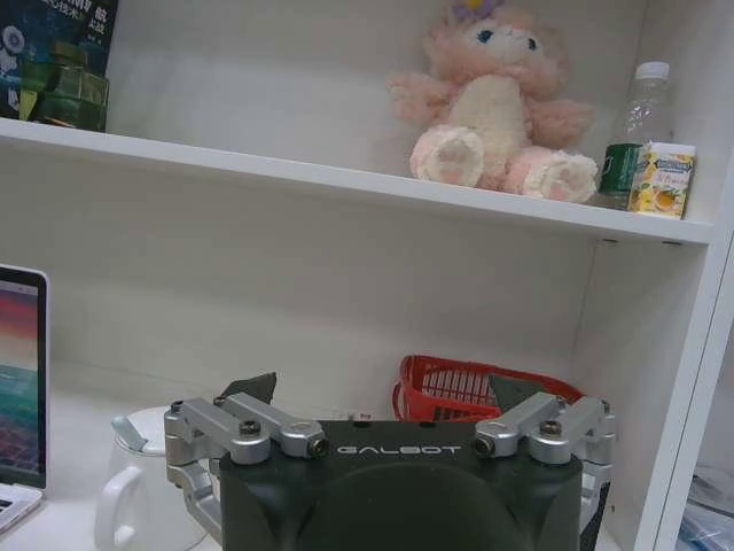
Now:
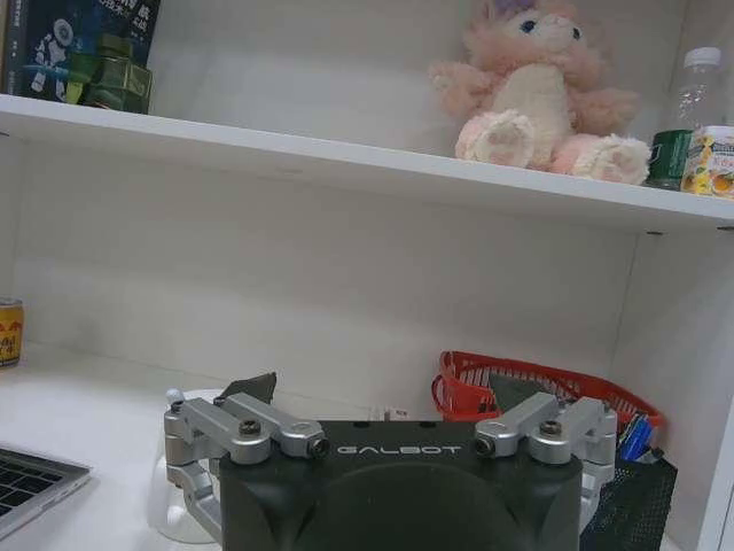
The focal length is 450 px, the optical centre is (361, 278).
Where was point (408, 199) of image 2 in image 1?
[372, 205]
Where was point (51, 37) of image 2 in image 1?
[1, 45]
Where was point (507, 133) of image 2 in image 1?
[456, 151]
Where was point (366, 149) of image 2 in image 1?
[315, 168]
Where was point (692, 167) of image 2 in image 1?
[638, 181]
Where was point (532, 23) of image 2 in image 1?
[489, 33]
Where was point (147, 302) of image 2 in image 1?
[114, 308]
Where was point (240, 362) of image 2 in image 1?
[208, 366]
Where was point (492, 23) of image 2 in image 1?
[451, 32]
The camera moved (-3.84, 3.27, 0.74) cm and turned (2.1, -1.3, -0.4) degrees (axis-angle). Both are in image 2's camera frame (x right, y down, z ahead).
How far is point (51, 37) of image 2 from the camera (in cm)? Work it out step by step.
Same point in image 1: (1, 45)
Lens distortion: small
Corrected for the turn = (1, 45) rotated by (-2.1, 1.3, 0.4) degrees = (25, 67)
Disparity in y = 67 − 37 = 30 px
Pixels from centre = 67 − 278 = -211 px
Depth = (focal length × move down − pixels from centre × move ahead) / disparity = (450 × 3.27 − (-211) × 0.74) / 30 = (1471.5 − (-156.14)) / 30 = 1627.64 / 30 = 54.3 cm
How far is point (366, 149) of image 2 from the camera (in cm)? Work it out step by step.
Same point in image 1: (315, 168)
Lens distortion: small
Corrected for the turn = (315, 168) rotated by (-2.1, 1.3, 0.4) degrees = (326, 185)
Disparity in x = 326 − 366 = -40 px
Pixels from centre = 326 − 361 = -35 px
Depth = (focal length × move right − pixels from centre × move ahead) / disparity = (450 × (-3.84) − (-35) × 0.74) / (-40) = (-1728 − (-25.9)) / (-40) = -1702.1 / (-40) = 42.6 cm
